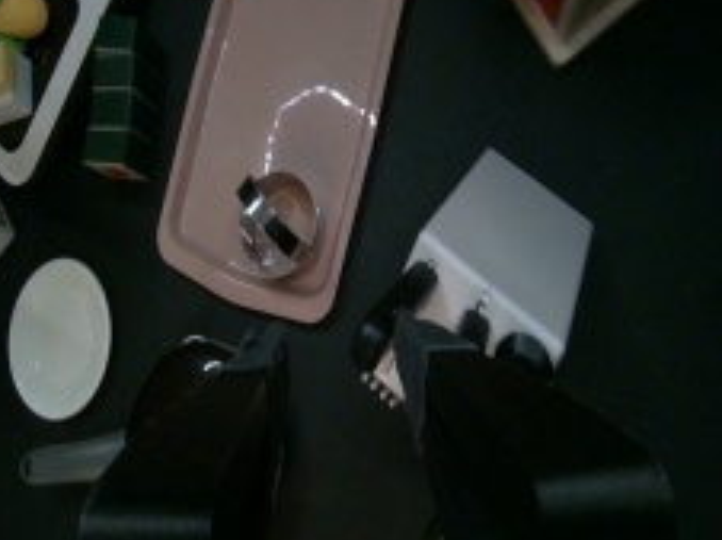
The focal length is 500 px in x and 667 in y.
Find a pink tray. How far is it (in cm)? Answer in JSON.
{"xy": [279, 84], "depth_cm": 38.5}
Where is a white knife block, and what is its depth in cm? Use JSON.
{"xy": [506, 257], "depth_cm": 22.5}
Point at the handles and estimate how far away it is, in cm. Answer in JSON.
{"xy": [375, 333], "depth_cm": 17.2}
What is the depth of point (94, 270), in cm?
42.4
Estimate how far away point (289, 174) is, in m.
0.343
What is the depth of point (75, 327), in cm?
42.1
